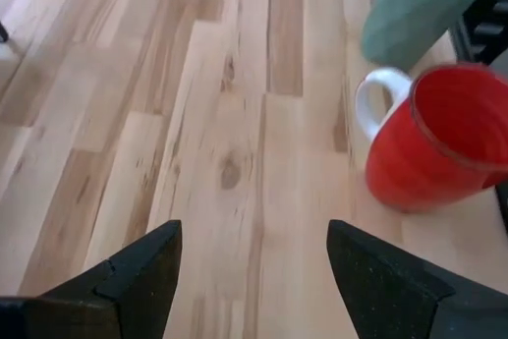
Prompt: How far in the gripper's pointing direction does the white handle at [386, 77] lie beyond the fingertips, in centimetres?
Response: 15.5

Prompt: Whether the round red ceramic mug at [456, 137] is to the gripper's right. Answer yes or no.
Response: yes

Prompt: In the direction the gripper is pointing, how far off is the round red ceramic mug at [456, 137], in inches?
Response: 6.3

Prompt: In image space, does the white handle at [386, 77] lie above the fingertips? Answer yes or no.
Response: yes

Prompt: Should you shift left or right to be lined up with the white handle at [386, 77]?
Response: right

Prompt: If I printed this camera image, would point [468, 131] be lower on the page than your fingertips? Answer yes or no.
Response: no

